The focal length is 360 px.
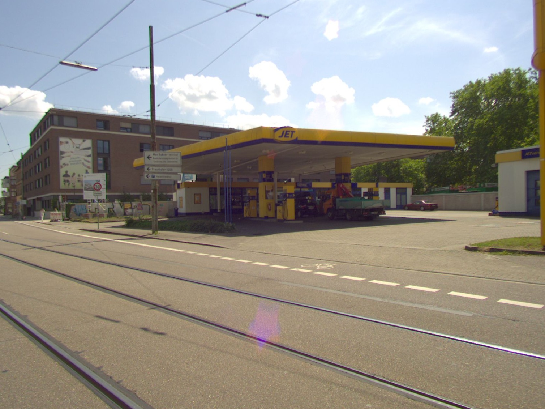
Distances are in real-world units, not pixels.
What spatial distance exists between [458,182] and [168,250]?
57957 mm

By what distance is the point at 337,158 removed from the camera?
2941cm

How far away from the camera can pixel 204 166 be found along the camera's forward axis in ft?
105

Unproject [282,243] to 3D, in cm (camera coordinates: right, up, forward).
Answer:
(36, -148, 1398)

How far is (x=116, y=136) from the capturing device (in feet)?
206

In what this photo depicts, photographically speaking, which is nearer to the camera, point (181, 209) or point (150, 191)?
point (181, 209)

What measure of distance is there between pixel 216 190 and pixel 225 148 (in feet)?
56.6

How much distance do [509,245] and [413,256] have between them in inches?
105

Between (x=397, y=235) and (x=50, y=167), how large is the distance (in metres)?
58.6

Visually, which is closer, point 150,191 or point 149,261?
point 149,261

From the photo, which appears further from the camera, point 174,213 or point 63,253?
point 174,213

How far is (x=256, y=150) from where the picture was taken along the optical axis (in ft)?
77.1

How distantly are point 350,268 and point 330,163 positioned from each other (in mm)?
26192

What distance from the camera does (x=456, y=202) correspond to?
4431 cm

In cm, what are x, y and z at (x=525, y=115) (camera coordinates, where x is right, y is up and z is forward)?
(3104, 1063, 4623)

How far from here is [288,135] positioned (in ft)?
65.4

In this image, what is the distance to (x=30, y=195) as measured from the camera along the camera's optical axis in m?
74.9

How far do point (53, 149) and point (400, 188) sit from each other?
53.8 meters

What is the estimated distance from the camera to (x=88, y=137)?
60.0 meters

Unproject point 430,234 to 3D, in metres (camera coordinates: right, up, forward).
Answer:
(6.56, -1.24, 15.40)

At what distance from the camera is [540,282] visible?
268 inches

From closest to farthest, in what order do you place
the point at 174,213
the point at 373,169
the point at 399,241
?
the point at 399,241 < the point at 174,213 < the point at 373,169

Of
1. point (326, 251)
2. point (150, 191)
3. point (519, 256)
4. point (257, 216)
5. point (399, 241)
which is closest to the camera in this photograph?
point (519, 256)
